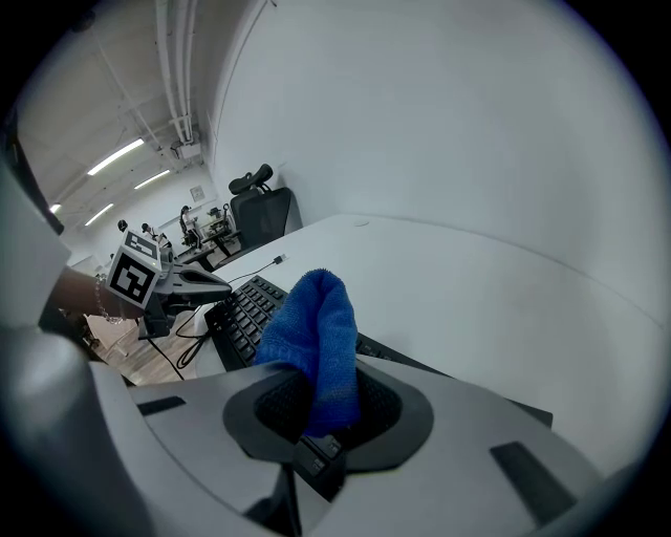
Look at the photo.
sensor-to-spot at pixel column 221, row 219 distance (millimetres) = 3724
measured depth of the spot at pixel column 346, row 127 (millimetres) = 426
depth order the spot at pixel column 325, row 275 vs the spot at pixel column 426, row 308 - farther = spot at pixel column 426, row 308
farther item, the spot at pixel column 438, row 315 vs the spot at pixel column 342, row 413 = spot at pixel column 438, row 315
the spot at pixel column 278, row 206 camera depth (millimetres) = 934
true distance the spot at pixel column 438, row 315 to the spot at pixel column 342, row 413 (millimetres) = 167
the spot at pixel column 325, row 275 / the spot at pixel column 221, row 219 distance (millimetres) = 4976
